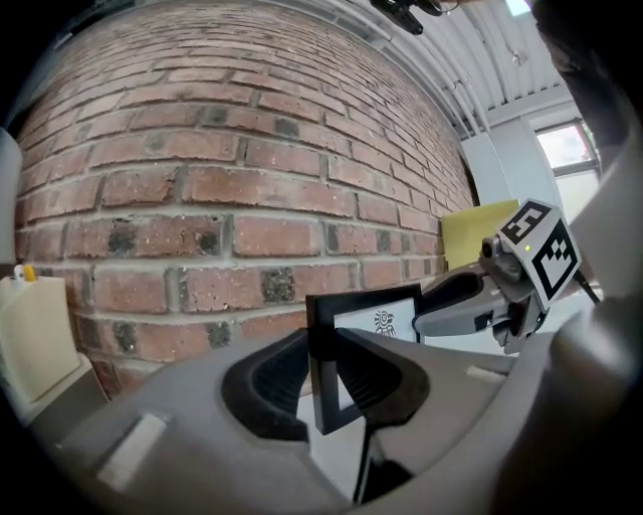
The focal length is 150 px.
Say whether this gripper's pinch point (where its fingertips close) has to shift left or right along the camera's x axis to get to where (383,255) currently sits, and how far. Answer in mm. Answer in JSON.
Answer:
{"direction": "right", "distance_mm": 104}

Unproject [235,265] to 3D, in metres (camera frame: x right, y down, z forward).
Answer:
(-0.093, 0.010, 0.152)

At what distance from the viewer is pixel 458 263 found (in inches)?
14.16

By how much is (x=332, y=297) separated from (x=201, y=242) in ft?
0.47

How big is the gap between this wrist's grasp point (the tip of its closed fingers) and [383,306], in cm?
5.3

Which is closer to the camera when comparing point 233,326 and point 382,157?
point 233,326

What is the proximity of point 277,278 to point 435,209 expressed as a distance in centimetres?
50.7

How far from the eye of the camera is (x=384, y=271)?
261 millimetres

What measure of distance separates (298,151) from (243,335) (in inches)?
10.00

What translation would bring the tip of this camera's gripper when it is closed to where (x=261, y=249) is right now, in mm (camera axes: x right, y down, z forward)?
(-76, -60, 57)

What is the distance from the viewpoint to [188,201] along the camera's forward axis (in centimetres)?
13.0

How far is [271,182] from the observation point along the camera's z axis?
0.18 m

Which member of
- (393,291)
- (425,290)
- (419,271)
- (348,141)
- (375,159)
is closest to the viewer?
(393,291)

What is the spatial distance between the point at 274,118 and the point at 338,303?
0.27 metres

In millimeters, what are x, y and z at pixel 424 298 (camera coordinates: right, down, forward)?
(134, 55, 170)

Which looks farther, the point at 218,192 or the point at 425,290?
the point at 425,290

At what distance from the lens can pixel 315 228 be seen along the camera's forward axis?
20.2cm

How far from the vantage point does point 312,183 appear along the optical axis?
203mm

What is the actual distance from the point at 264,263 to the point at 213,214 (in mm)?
79

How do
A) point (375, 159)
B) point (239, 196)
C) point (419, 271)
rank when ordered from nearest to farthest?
point (239, 196), point (375, 159), point (419, 271)

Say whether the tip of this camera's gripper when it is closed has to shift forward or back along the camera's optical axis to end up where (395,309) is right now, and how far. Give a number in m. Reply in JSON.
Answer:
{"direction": "forward", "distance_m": 0.025}

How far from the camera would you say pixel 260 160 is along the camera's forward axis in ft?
0.56

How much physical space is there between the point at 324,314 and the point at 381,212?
9.23 inches

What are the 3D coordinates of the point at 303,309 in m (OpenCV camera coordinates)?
(-0.022, 0.067, 0.185)

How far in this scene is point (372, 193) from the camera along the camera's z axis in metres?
0.26

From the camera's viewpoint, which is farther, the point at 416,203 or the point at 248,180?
the point at 416,203

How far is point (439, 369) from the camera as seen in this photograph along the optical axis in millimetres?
40
